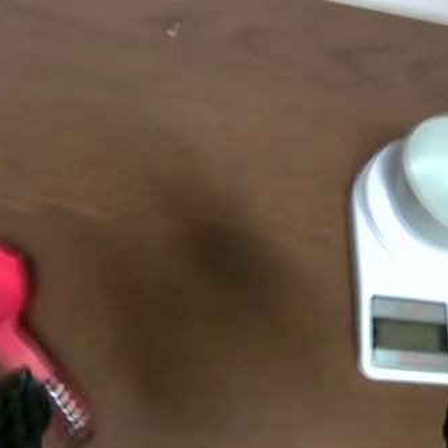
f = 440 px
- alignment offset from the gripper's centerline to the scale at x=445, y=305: 15.7 centimetres to the right, 12.7 centimetres down
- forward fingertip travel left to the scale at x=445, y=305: 22.7 centimetres
